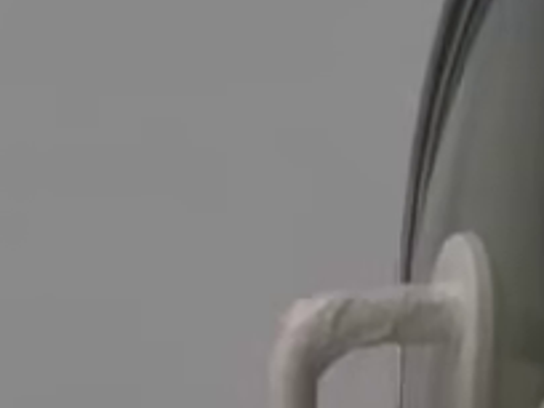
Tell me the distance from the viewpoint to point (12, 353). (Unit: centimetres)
51.4cm.
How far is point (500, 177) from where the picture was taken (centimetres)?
29.8cm.
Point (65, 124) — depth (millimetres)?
549mm.
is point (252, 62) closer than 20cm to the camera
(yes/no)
No.
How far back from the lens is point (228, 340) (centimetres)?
53.7cm.
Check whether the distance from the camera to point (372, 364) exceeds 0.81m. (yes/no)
No.
